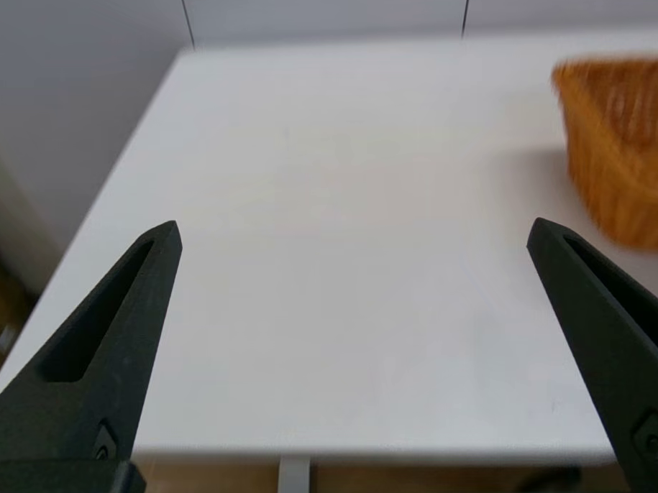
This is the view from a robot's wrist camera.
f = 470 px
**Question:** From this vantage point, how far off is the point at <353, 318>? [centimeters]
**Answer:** 33.9

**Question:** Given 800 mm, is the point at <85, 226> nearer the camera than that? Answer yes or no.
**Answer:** Yes.

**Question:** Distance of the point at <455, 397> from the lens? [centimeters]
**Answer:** 29.4

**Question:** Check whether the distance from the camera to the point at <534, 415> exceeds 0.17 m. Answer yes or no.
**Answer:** Yes.

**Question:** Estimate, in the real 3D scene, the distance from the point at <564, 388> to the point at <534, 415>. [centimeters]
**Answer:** 3.0

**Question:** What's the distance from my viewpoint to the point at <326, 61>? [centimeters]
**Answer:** 63.0

